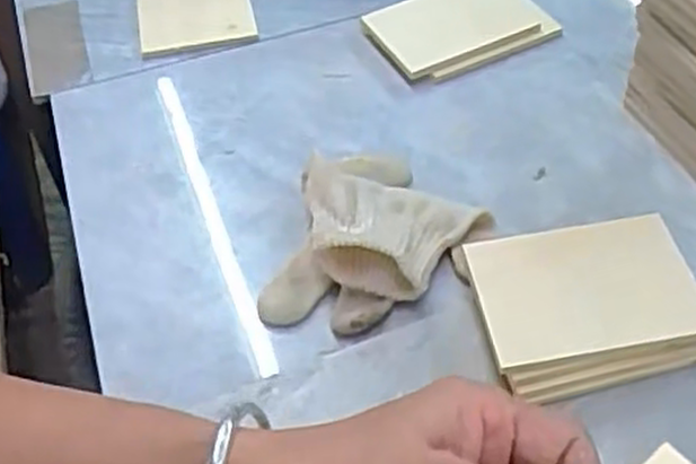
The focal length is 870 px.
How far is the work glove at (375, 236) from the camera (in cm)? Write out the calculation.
Endpoints: (260, 318), (491, 217)
True size ≈ 14.1 cm
Apparent size = √((491 − 260)² + (318 − 217)²) = 252 px
Depth = focal length × true size ÷ apparent size = 870 × 14.1 ÷ 252 = 48.7 cm
